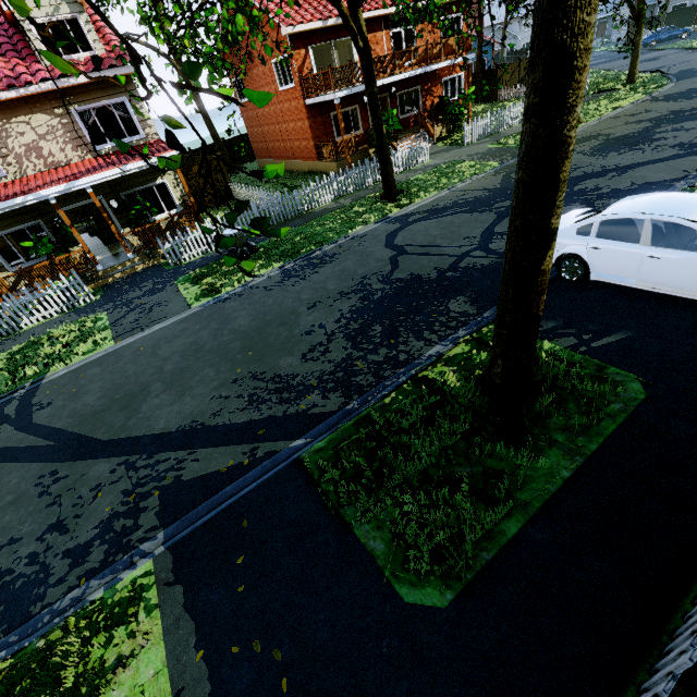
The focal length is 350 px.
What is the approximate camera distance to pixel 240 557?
438 centimetres

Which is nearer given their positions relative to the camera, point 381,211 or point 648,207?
point 648,207

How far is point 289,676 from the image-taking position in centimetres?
332

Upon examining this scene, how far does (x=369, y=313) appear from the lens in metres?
8.26

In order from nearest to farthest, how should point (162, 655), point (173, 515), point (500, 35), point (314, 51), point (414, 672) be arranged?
point (414, 672)
point (162, 655)
point (173, 515)
point (314, 51)
point (500, 35)

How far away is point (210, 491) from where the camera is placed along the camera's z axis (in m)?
5.32

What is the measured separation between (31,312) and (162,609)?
1354cm

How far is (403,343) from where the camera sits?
7.10 m

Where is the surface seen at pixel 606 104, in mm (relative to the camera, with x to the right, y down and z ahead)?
(15035, -14272, 20344)

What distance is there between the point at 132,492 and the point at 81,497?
96 cm

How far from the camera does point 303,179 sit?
20.9 metres

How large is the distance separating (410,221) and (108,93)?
1249 cm

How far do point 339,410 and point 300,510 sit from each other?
1835mm

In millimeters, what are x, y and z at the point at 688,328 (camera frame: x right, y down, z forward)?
(5501, -326, 5633)

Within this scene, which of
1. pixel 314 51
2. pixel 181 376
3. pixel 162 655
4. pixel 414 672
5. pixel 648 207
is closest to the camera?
pixel 414 672

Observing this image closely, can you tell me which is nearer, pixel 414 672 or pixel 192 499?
pixel 414 672

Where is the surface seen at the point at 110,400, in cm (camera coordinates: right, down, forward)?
(-528, 115, 773)

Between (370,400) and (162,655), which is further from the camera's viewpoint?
(370,400)

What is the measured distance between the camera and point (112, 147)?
45.8 feet

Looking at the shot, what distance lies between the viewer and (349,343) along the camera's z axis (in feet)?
24.6

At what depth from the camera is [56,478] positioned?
620cm

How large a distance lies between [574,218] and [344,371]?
5967mm

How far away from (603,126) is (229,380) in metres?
21.0
